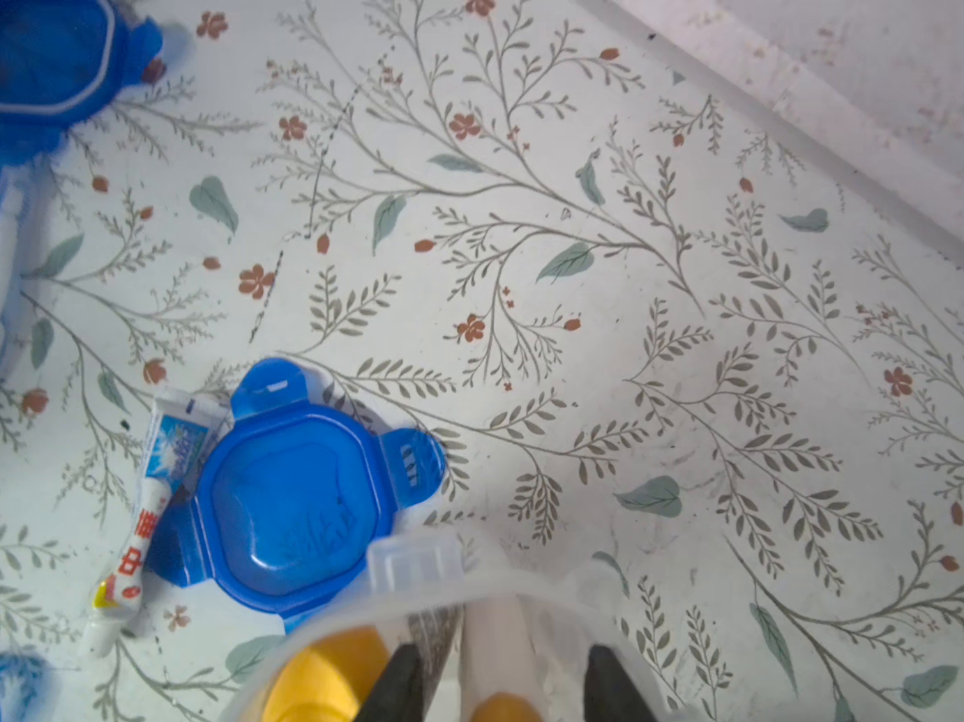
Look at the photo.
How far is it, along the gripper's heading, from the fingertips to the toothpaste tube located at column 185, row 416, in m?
approximately 0.120 m

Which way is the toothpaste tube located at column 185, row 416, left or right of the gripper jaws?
left

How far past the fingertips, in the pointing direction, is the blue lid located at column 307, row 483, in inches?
approximately 4.5 in

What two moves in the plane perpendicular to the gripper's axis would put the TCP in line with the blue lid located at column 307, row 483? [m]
0.092 m to the left; 0.037 m down

